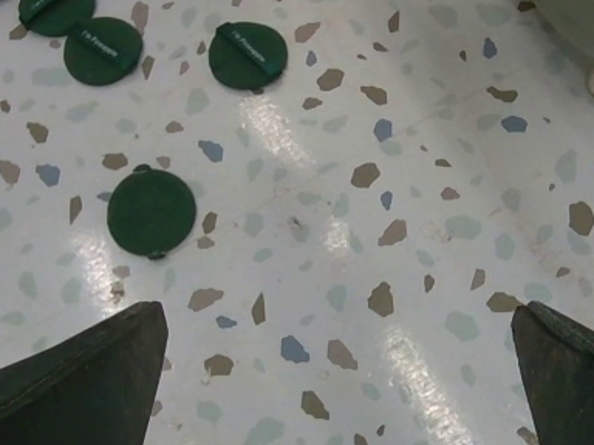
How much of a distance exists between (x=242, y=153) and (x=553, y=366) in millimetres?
287

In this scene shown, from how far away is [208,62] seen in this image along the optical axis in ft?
1.342

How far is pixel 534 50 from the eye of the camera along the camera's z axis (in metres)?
0.389

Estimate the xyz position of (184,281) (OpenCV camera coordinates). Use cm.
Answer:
(-6.4, 3.5, 35.8)

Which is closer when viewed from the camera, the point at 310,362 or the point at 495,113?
the point at 310,362

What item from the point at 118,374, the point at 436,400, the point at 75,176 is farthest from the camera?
the point at 75,176

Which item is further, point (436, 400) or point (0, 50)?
point (0, 50)

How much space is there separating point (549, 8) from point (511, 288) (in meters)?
0.171

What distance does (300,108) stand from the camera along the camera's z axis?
0.390 meters

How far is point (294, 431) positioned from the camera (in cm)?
32.2

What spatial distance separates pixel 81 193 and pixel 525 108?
28.1 centimetres

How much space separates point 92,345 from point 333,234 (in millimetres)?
252

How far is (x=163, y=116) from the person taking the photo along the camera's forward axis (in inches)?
15.66

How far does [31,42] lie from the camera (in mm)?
429

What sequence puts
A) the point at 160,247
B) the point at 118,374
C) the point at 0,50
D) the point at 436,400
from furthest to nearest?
the point at 0,50
the point at 160,247
the point at 436,400
the point at 118,374

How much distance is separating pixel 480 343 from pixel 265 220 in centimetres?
14.3

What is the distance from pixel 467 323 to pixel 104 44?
0.292 meters

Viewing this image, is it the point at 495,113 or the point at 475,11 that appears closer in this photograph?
the point at 495,113

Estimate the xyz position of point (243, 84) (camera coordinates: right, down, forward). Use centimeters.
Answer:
(-3.3, -8.8, 39.5)

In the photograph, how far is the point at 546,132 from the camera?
0.368 meters

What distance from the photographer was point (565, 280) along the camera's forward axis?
1.099 ft

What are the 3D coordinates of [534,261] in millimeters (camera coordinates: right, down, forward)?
(137, 23, 341)

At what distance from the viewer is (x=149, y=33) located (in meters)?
0.422
